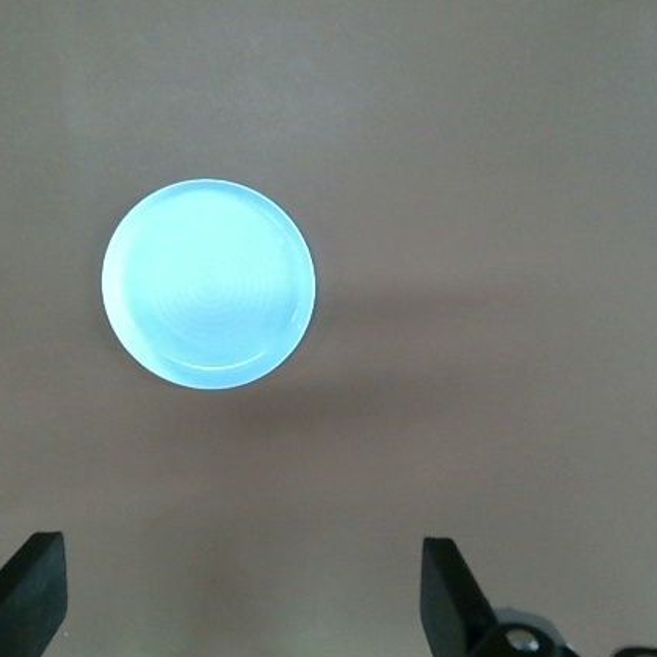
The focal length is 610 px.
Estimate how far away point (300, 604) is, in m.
0.628
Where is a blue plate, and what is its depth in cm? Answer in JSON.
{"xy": [207, 276], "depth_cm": 53.9}
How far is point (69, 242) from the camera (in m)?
0.533
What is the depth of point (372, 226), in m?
0.538
